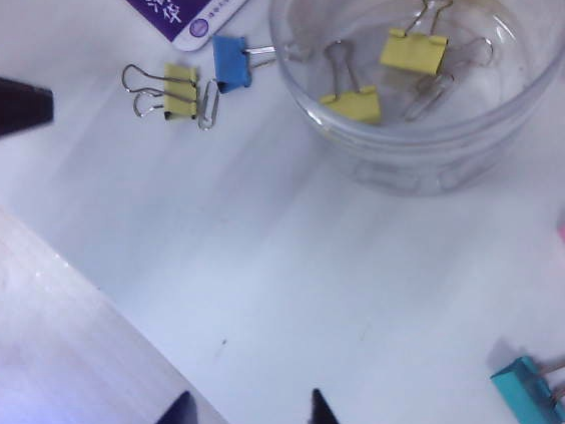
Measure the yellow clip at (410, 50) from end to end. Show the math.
Actual size ≈ 2.5 cm
Edge pixels: (386, 45), (443, 57)
Apparent size = √((443 - 386)² + (57 - 45)²) = 58 px
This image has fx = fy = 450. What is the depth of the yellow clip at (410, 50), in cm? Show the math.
Depth = focal length · actual size / apparent size = 450 · 2.5 / 58 = 19.4 cm
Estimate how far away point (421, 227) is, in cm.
19.5
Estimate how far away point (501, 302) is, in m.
0.182
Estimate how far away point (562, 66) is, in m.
0.195
